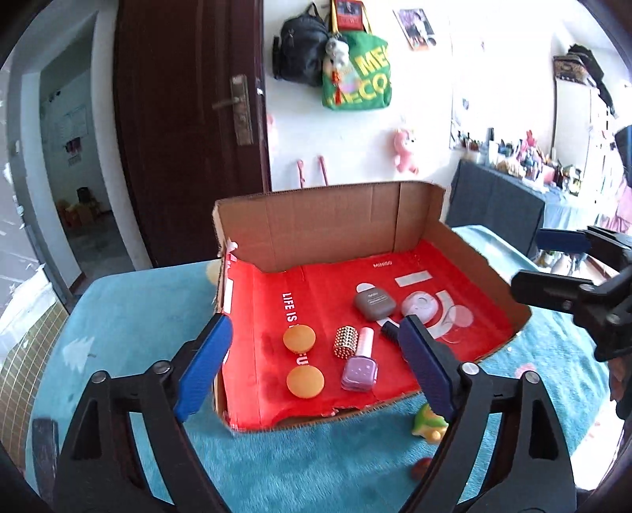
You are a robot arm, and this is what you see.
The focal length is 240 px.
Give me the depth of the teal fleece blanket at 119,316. 30.5 centimeters
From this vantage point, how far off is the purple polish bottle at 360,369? 22.6 centimeters
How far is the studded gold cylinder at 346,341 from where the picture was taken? 25.1 centimeters
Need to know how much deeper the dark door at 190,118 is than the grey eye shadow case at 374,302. 44.2 centimeters
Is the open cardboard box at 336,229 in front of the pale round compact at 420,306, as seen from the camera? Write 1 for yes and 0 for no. 0
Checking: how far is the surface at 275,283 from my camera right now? 37.7 centimeters
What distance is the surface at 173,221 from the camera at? 104.6 centimeters
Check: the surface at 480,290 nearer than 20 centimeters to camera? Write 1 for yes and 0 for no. 0
